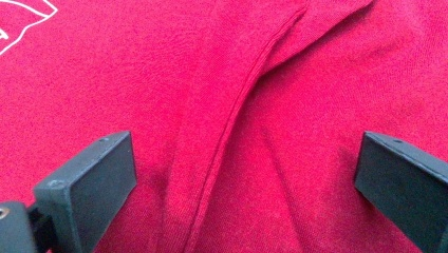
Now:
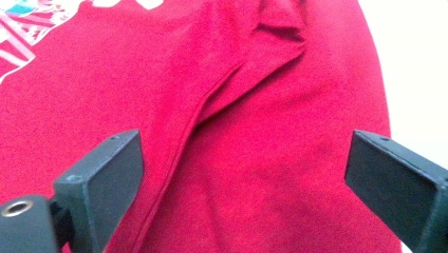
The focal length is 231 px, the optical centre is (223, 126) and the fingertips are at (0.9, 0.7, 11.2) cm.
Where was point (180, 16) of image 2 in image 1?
out of view
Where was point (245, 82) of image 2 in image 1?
[309, 32]
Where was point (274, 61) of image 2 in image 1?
[340, 8]
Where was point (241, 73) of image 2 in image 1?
[304, 21]
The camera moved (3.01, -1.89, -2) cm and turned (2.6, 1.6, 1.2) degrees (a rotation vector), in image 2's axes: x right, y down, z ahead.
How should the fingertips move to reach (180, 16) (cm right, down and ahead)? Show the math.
In image 1: out of view, so can't triangulate
Depth by eye ~ 18.3 cm
Right of the camera = (x - centre x) * depth / focal length = (180 - 223) * 18.3 / 231 = -3.4 cm
Down from the camera = (y - centre y) * depth / focal length = (16 - 126) * 18.3 / 231 = -8.7 cm
From the fingertips = (right, down, depth) - fingertips = (-3.4, -8.7, 18.3) - (0.9, 0.7, 11.2) = (-4.3, -9.4, 7.1) cm
Between the fingers? no
